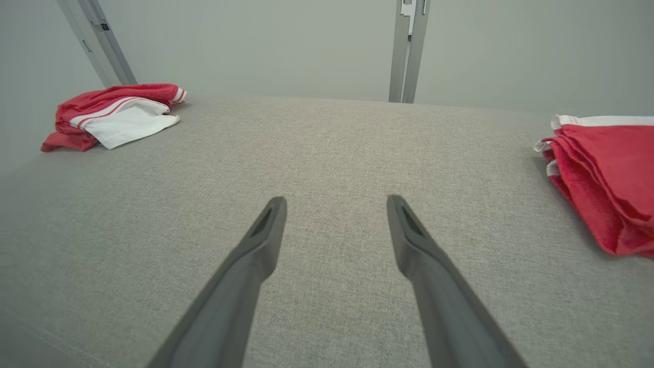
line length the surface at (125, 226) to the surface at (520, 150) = 472 millimeters
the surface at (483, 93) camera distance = 686 millimeters
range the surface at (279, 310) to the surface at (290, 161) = 178 millimeters
